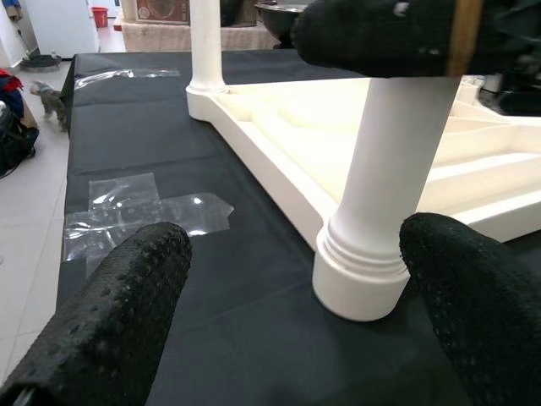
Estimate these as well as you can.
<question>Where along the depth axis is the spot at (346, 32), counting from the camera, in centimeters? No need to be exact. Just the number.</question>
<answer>10</answer>
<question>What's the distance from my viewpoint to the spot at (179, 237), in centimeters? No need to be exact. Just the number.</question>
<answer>9</answer>
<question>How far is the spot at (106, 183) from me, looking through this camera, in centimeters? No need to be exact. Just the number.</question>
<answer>31</answer>
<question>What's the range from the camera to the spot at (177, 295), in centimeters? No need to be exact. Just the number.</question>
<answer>9</answer>
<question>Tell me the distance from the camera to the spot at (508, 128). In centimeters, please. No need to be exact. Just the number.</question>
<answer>39</answer>
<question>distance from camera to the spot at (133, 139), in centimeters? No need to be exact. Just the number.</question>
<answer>40</answer>
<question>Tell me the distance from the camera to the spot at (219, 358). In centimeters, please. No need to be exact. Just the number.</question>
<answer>18</answer>
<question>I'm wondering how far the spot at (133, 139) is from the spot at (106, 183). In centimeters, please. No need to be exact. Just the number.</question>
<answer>10</answer>
